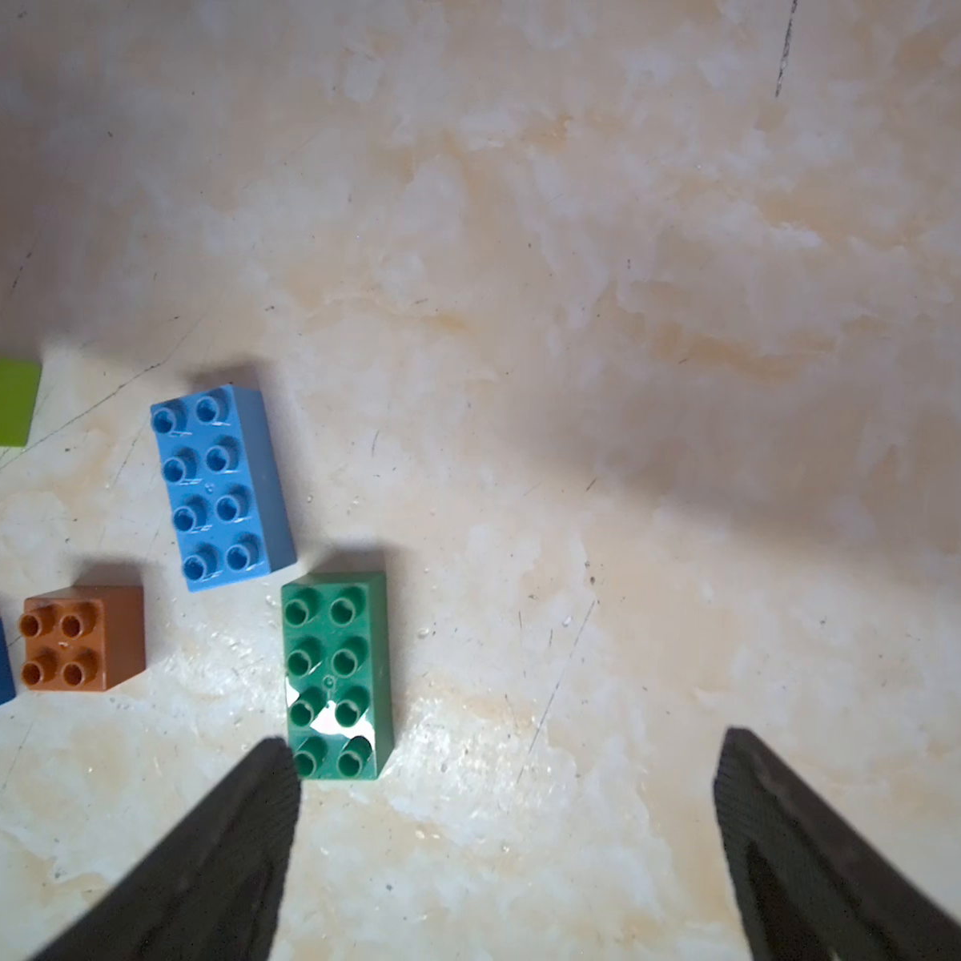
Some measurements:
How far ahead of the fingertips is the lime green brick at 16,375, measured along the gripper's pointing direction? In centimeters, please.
~13.7 cm
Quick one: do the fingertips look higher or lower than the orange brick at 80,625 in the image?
Lower
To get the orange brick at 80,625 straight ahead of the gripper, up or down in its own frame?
Down
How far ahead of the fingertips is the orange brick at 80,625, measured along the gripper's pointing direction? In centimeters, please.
~8.9 cm
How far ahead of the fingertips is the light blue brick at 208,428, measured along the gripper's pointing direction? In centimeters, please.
~11.5 cm
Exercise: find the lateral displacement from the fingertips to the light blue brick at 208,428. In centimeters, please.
Left: 10.4 cm
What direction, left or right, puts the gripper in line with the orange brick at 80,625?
Left
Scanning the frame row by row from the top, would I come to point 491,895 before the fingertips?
No
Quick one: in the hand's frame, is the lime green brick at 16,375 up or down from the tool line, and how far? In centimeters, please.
Up: 2.7 cm
